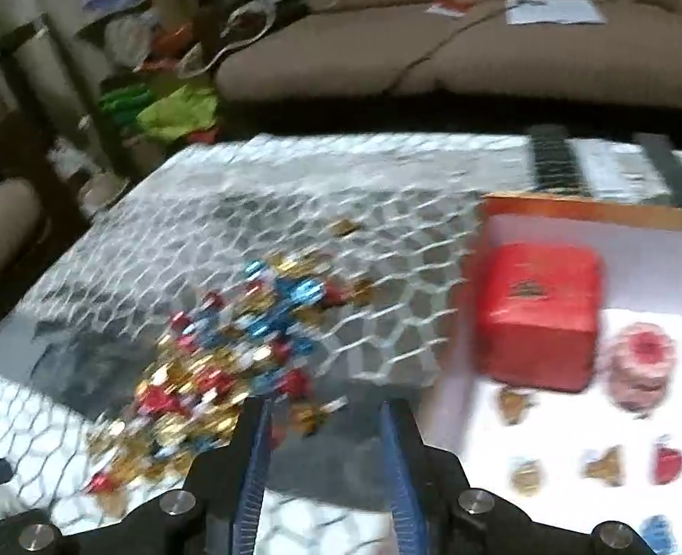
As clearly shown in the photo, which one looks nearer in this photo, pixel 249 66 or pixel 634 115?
pixel 634 115

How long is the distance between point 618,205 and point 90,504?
16.42 inches

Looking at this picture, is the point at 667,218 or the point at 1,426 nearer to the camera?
the point at 667,218

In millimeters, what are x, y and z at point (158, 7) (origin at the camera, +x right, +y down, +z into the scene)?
(-703, -1075, 1546)

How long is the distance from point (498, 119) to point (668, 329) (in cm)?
75.2

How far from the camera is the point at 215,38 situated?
1171mm

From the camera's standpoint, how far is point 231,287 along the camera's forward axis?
0.437 meters

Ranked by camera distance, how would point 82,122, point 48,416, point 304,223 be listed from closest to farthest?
1. point 48,416
2. point 304,223
3. point 82,122

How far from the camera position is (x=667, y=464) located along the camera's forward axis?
20.9 centimetres

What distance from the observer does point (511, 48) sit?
0.830 metres

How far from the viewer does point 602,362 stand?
0.281 meters

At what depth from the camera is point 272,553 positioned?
0.789ft

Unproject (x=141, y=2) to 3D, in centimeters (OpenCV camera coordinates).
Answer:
(-76.7, -109.3, 151.6)

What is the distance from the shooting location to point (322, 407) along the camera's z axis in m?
0.309

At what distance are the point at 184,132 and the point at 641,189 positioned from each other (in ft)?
4.507

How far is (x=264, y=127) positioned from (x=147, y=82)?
0.597 meters

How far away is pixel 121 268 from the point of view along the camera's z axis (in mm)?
517

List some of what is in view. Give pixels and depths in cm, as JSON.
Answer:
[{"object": "red tin", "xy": [540, 314], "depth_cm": 24.8}, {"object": "pink round box", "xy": [640, 364], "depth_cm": 23.0}, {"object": "brown sofa", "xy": [553, 30], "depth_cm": 81.5}]
